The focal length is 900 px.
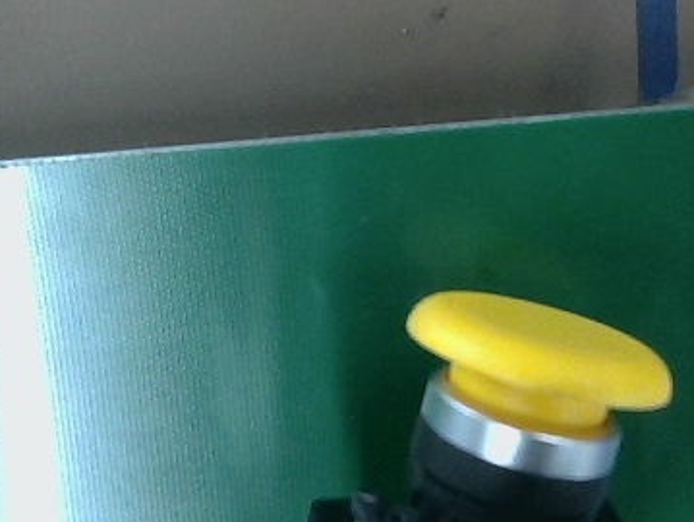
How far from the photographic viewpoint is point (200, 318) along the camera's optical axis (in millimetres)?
170

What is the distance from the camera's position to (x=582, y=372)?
14.3 cm

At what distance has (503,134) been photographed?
161 mm

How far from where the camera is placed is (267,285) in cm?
16.8

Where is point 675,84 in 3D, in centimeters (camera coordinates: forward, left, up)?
(22.6, -8.5, 4.6)

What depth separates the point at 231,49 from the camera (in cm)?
23.2

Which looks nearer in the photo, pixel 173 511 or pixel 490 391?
pixel 490 391

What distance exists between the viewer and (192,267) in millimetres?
169

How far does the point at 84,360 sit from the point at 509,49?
0.129 meters

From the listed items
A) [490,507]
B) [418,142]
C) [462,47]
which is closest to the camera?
[490,507]

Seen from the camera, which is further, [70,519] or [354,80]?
[354,80]

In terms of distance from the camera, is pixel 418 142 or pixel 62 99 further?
pixel 62 99

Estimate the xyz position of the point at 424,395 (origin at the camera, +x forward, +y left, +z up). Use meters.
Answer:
(0.152, -0.013, -0.023)

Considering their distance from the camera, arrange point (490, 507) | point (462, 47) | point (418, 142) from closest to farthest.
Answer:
point (490, 507) < point (418, 142) < point (462, 47)

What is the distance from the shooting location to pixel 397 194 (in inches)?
6.45

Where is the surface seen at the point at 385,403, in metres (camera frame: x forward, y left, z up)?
(0.170, -0.007, -0.027)

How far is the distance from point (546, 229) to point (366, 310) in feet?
0.119

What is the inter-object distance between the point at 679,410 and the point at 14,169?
0.131 metres

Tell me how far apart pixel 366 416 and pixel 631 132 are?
72 millimetres

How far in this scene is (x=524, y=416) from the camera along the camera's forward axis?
14.2 centimetres

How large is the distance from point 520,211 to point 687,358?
4.2 cm

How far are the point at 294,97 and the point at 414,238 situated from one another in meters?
0.082

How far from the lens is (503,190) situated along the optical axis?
163mm
